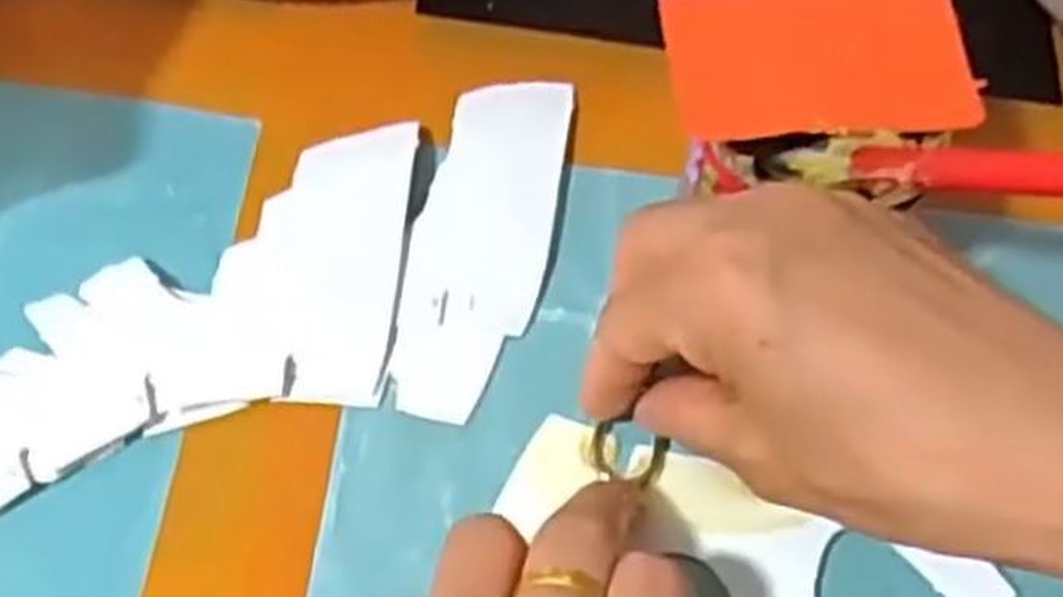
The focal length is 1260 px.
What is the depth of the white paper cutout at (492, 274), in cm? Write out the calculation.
Opposite edges: (512, 83), (445, 423)
Physical size ≈ 10.6 cm
Size in the image = sqrt((512 - 445)^2 + (423 - 83)^2) = 347 px
Depth = focal length * physical size / size in the image = 1260 * 10.6 / 347 = 38.5 cm
